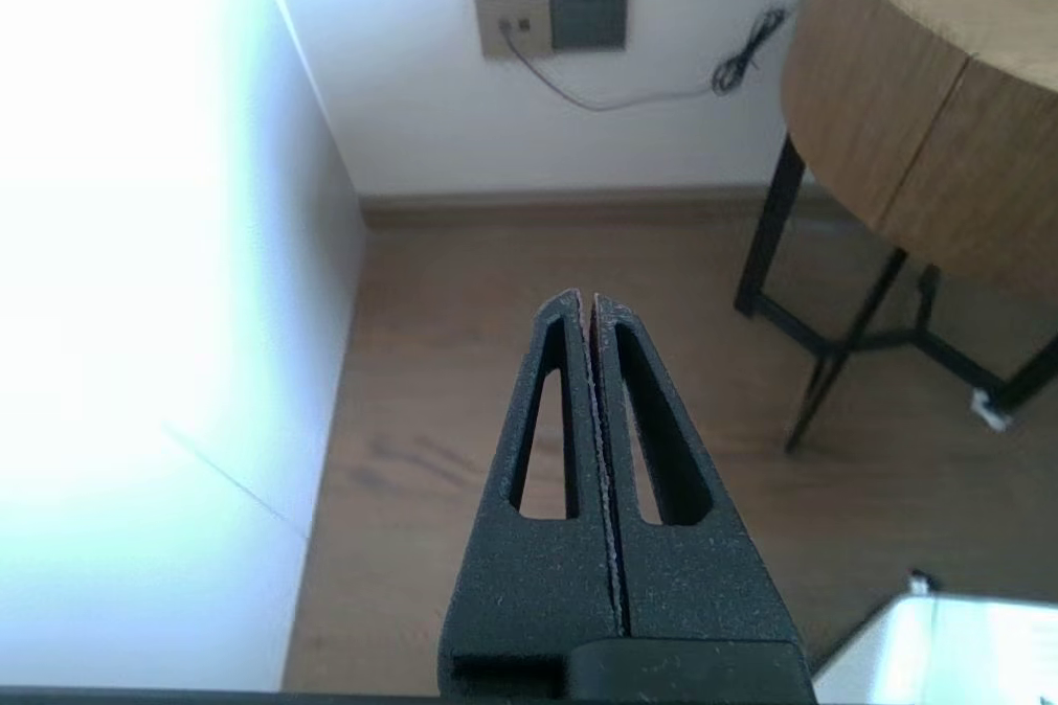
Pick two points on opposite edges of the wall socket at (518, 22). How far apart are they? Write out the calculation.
True size ≈ 8.3 cm
Endpoints: (478, 25), (551, 20)
Apparent size = √((551 - 478)² + (25 - 20)²) = 73 px
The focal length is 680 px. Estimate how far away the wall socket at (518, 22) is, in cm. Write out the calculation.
Depth = focal length × true size / apparent size = 680 × 8.3 / 73 = 77.3 cm
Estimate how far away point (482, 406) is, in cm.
99.4
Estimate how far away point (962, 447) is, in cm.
85.5
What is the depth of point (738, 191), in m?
1.061
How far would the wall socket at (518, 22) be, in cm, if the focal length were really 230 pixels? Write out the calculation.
Depth = focal length × true size / apparent size = 230 × 8.3 / 73 = 26.2 cm
